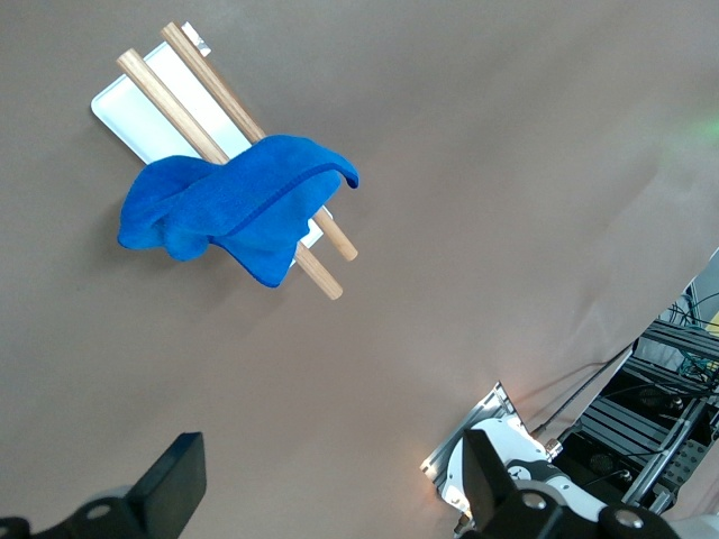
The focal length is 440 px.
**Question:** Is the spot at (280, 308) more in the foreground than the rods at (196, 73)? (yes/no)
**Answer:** no

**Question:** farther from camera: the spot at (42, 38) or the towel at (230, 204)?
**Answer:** spot at (42, 38)

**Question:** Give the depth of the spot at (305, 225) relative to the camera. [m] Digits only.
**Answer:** 0.321

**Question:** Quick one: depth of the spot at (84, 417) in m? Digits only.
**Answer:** 0.430

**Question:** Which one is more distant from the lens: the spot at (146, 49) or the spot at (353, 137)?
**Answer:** spot at (353, 137)

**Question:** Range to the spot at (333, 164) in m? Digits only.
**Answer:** 0.348

